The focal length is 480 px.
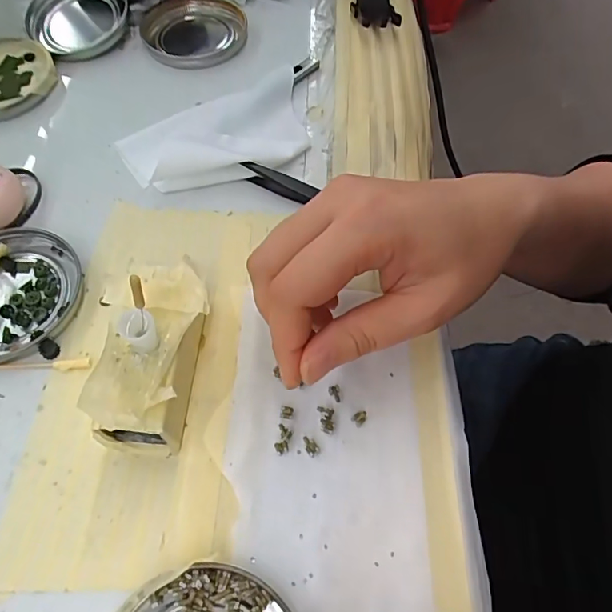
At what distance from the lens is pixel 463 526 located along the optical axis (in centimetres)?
20.9

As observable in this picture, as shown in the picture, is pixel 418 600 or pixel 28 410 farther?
pixel 28 410

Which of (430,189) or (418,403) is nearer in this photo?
(430,189)

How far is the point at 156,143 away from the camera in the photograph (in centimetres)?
30.0

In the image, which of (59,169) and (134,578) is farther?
(59,169)

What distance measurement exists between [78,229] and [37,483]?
14.2cm

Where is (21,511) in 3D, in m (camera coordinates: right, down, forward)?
(-0.123, 0.089, 0.206)

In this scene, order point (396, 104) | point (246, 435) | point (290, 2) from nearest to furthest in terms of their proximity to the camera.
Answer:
point (246, 435), point (396, 104), point (290, 2)

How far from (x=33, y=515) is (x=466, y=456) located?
7.57 inches

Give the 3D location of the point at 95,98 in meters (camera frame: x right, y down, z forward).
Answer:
(-0.149, -0.146, 0.335)

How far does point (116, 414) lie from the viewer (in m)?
0.187

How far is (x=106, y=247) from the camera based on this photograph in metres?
0.273

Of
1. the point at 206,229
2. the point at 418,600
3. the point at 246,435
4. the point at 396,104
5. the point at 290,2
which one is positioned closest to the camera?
the point at 418,600

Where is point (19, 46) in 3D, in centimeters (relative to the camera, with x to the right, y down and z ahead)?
(-21.2, -19.3, 35.0)

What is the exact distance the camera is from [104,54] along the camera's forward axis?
35.8 cm

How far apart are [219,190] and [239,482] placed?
6.76 inches

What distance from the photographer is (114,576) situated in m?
0.195

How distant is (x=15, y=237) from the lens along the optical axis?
0.881 feet

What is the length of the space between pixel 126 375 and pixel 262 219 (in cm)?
12.6

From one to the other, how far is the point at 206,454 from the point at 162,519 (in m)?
0.032

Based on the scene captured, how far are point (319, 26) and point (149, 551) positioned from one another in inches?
14.72

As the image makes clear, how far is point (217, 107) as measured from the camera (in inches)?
12.65

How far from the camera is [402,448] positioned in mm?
221
